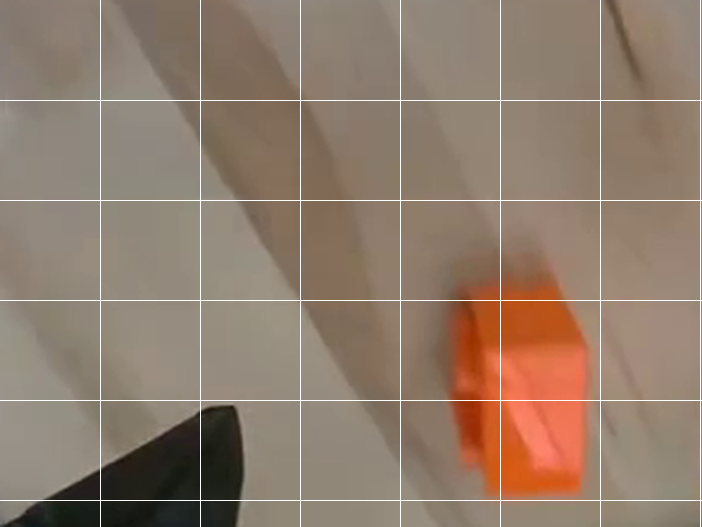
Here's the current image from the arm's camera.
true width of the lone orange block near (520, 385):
1.0 inches
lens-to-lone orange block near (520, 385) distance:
5.7 inches
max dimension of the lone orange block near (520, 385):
1.8 inches
